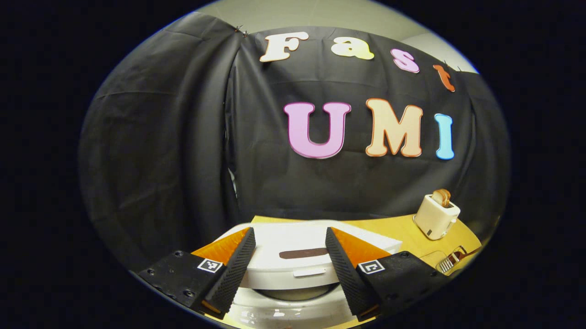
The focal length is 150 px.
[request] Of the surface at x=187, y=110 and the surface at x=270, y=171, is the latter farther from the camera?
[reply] Yes
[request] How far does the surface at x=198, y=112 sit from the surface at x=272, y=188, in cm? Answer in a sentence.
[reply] That's roughly 53.3 centimetres.
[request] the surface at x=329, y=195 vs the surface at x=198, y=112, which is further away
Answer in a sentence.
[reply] The surface at x=329, y=195 lies farther out.
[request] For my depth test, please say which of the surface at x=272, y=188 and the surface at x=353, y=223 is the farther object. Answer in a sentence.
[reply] It would be the surface at x=272, y=188.
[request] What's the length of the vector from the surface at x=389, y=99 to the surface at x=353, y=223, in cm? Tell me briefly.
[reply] Roughly 67.2 centimetres in a straight line.
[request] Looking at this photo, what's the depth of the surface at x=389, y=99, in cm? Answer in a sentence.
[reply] It's 50.0 centimetres away.
